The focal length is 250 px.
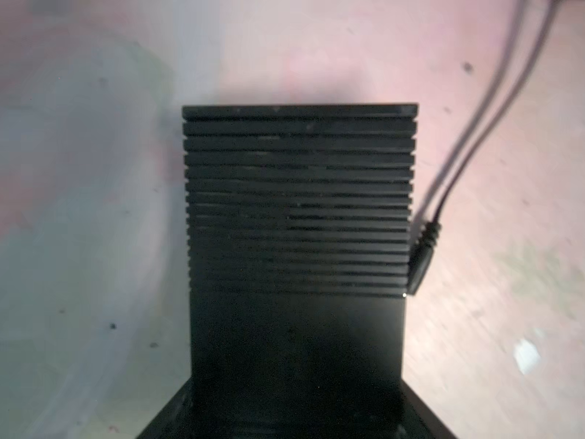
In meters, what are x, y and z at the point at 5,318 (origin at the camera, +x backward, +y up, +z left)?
(-0.105, -0.041, 0.127)

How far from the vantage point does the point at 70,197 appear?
10.3cm

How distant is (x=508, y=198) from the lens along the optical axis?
0.312ft

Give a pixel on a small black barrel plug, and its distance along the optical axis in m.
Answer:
(421, 258), 0.094 m

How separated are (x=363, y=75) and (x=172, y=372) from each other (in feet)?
0.449

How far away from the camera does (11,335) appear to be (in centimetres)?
10.5

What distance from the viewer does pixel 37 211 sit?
104mm

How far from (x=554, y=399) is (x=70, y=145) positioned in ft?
0.724

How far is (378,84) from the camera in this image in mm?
97

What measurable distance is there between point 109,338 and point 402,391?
0.118 metres

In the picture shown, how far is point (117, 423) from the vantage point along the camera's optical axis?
103mm

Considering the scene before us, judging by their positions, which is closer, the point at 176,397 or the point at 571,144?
the point at 176,397

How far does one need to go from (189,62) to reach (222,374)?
0.348ft

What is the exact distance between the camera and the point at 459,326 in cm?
9.6

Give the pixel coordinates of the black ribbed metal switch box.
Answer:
[298,198]

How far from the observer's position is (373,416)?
69 millimetres

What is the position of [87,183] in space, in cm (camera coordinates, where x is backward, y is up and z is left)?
(-10.3, 1.3, 8.5)

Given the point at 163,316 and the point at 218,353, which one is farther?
the point at 163,316
